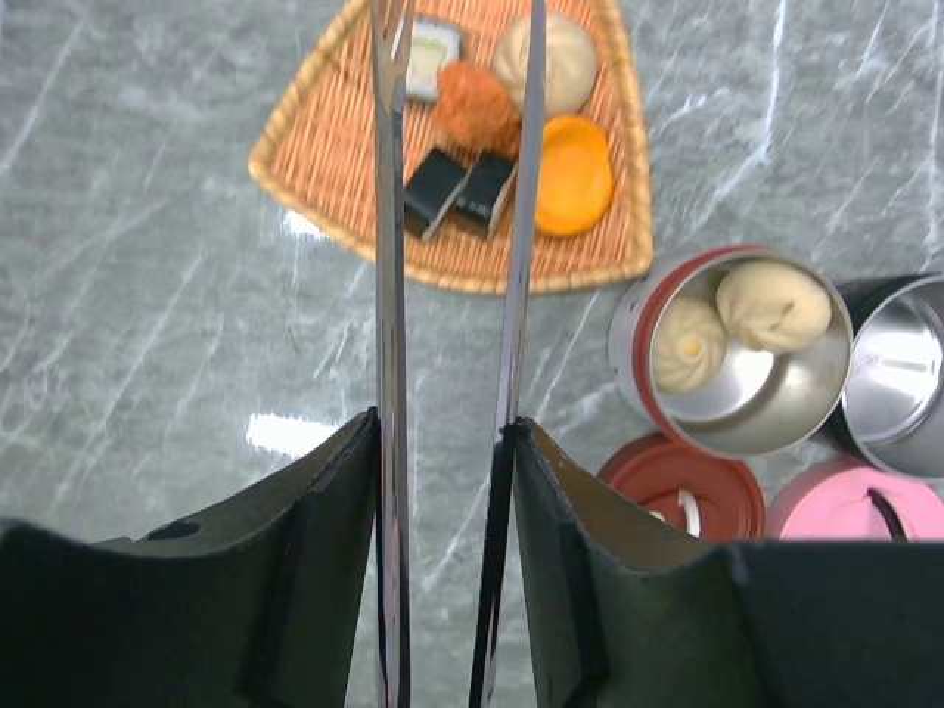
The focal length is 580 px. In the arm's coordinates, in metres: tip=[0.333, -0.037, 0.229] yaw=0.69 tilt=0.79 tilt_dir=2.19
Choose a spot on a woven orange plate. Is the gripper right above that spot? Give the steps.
Woven orange plate: at (313, 154)
Going straight down, the gripper lands at: (438, 353)
Gap right in the picture ≈ -0.071 m
Gap up in the picture ≈ 0.116 m
Picture right, in the arm's axes = (cos(yaw), sin(yaw)) = (cos(0.69), sin(0.69)) = (0.771, 0.637)
Picture up, in the arm's axes = (-sin(yaw), cos(yaw)) = (-0.637, 0.771)
Move = gap right · picture right + gap up · picture up = -0.071 · (0.771, 0.637) + 0.116 · (-0.637, 0.771) = (-0.129, 0.044) m
New position = tip + move = (0.333, -0.037) + (-0.129, 0.044) = (0.204, 0.007) m
Distance to move = √((-0.129)² + 0.044²) = 0.136 m
Lined up (within 0.02 m)? 0.136 ≥ 0.02, so no
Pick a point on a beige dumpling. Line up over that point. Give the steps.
Beige dumpling: at (775, 309)
Going straight down, the gripper lands at: (438, 353)
Gap right in the picture ≈ 0.170 m
Gap up in the picture ≈ 0.031 m
Picture right, in the arm's axes = (cos(yaw), sin(yaw)) = (cos(0.69), sin(0.69)) = (0.771, 0.637)
Picture up, in the arm's axes = (-sin(yaw), cos(yaw)) = (-0.637, 0.771)
Move = gap right · picture right + gap up · picture up = 0.170 · (0.771, 0.637) + 0.031 · (-0.637, 0.771) = (0.111, 0.132) m
New position = tip + move = (0.333, -0.037) + (0.111, 0.132) = (0.444, 0.095) m
Distance to move = √(0.111² + 0.132²) = 0.172 m
Already lined up (within 0.02 m)? 0.172 ≥ 0.02, so no
